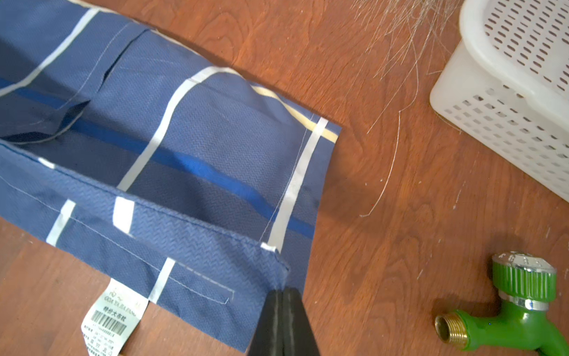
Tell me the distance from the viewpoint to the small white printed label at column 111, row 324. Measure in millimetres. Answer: 200 millimetres
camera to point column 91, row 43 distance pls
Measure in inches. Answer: 9.0 inches
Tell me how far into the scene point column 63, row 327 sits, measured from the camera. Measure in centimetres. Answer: 20.1 centimetres
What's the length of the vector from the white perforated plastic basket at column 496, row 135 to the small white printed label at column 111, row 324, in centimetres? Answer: 36.9 centimetres
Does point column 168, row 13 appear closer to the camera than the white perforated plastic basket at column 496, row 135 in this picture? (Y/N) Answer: N
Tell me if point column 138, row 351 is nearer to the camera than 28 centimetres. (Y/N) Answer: Y
